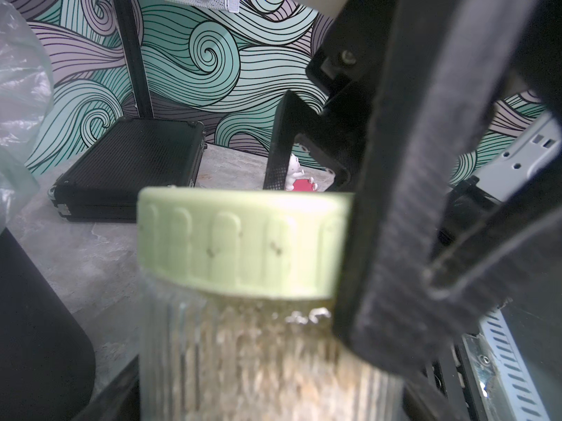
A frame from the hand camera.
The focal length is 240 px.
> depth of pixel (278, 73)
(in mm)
About 597 millimetres
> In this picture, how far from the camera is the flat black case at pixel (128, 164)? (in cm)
About 42.5 centimetres
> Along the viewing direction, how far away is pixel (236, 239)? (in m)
About 0.041 metres
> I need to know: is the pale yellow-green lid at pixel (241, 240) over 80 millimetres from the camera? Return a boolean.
False
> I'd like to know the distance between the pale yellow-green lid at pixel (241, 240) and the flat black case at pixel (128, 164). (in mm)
About 482 millimetres
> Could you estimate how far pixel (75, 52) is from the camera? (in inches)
About 19.5 inches
